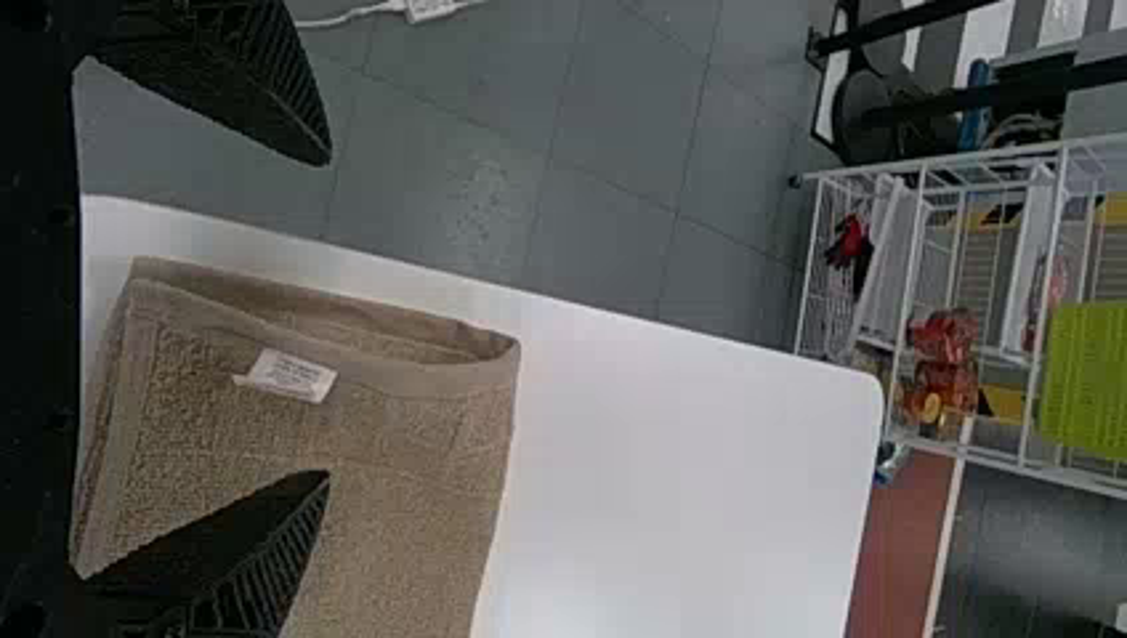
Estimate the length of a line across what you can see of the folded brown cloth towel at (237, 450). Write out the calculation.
Real size ≈ 17.1 cm
Edges: (92, 420), (498, 504)
Size in pixels = √((498 - 92)² + (504 - 420)²) = 415 px
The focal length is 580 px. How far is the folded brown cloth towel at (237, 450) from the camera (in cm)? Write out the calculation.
Distance = focal length · real size / size in pixels = 580 · 17.1 / 415 = 23.9 cm
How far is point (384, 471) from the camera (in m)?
0.260
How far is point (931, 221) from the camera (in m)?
1.805
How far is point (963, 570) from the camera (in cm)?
280.3
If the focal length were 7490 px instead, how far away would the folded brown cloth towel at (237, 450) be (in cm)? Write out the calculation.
Distance = focal length · real size / size in pixels = 7490 · 17.1 / 415 = 308.6 cm
